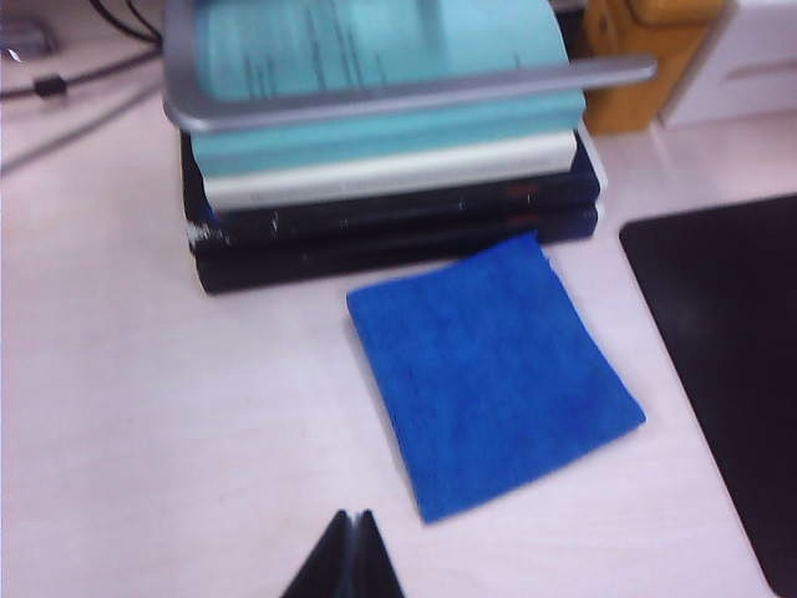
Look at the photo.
Sideways adjustment for the rag in cm? Leave out the unit. Use signs: + is right. 6.3
What forward distance along the gripper's axis separates the fingertips from the rag in cm? Leave out the unit. 23.4
